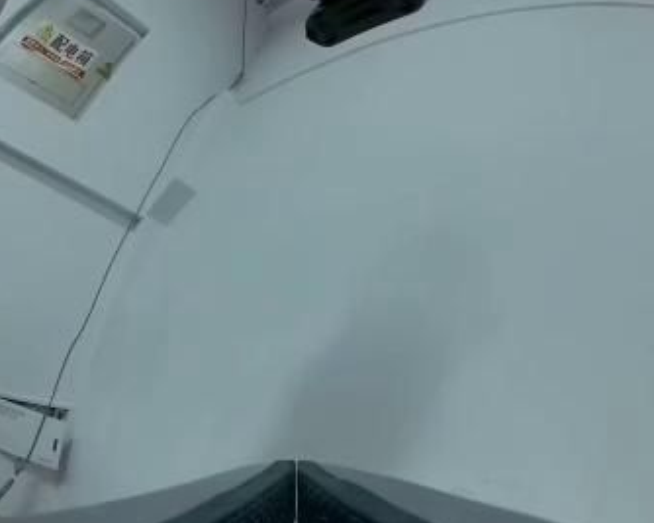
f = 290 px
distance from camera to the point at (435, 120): 62.4 centimetres.
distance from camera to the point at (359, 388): 45.0 centimetres.
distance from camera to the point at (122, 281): 101.3 centimetres.
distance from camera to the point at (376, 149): 67.2 centimetres.
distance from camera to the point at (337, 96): 86.0 centimetres.
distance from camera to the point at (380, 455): 38.2 centimetres.
